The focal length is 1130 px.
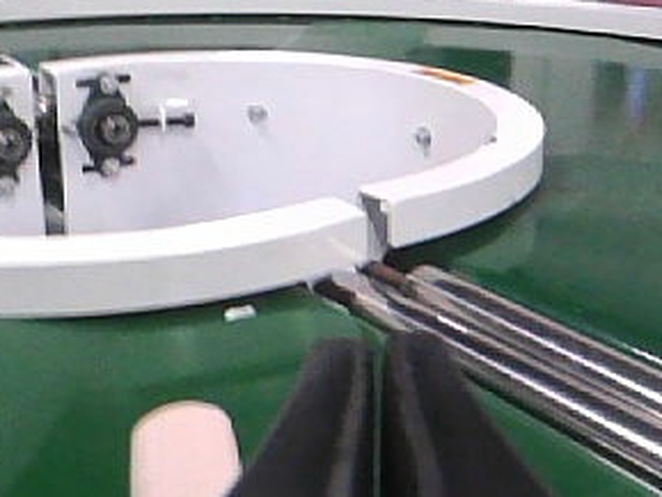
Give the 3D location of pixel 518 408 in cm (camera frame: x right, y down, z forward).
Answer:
(9.3, 7.8, 56.6)

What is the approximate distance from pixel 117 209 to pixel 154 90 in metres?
0.131

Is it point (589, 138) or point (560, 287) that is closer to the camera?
point (560, 287)

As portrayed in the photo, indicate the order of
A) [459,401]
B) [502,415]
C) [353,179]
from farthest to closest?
[353,179]
[502,415]
[459,401]

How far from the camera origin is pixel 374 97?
3.756 ft

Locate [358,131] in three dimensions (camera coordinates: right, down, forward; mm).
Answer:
(28, -120, 1156)

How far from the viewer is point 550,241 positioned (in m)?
0.791

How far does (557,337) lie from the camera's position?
0.642m

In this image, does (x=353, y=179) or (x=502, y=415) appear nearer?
(x=502, y=415)

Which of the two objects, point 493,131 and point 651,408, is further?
point 493,131

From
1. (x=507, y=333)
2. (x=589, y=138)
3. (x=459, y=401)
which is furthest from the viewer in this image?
(x=589, y=138)

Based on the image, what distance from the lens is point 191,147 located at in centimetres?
119.8

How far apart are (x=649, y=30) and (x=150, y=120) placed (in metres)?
0.743

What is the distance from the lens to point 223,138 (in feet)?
3.938

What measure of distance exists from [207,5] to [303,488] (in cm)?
170.7

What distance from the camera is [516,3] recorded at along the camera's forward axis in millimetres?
1666

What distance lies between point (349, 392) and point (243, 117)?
110.8 centimetres

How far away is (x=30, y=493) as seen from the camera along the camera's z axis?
1.624 ft

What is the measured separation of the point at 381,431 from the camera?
0.106 metres

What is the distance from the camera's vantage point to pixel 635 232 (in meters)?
0.811

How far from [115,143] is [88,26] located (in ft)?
1.756

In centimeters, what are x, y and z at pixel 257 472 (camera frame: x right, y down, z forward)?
(-0.6, 1.7, 9.0)

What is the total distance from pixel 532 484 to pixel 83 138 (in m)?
1.108
